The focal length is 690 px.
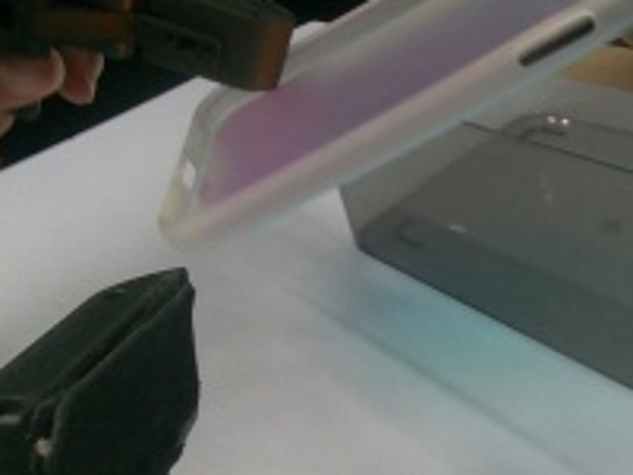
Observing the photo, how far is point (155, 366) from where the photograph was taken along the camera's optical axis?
0.081 meters

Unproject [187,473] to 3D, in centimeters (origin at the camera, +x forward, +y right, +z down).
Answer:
(27.4, -5.0, 9.3)

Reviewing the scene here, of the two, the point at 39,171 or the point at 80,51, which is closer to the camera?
the point at 80,51

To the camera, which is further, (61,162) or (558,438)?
(61,162)

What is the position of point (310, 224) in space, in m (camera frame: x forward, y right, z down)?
(0.393, -0.002, -0.007)

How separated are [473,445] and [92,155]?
0.399 m

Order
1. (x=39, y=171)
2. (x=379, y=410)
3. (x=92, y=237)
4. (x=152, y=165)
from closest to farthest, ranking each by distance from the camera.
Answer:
(x=379, y=410), (x=92, y=237), (x=152, y=165), (x=39, y=171)

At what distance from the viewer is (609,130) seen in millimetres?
391

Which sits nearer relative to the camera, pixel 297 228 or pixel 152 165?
pixel 297 228

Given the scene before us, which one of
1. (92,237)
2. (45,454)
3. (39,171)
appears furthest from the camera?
(39,171)

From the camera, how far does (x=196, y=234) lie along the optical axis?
18.2cm

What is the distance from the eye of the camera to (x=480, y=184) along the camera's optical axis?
0.254 m

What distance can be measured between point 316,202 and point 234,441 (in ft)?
0.555

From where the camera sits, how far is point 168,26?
0.657 feet

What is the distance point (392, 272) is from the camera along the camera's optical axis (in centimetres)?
33.8

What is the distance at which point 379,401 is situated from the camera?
10.83 inches

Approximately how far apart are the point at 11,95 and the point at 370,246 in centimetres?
18.8

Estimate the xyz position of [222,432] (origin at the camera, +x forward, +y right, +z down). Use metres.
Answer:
(0.286, -0.038, 0.081)

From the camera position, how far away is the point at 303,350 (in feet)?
1.020

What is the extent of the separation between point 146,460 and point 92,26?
14.6 cm

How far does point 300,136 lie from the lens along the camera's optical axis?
0.597 feet
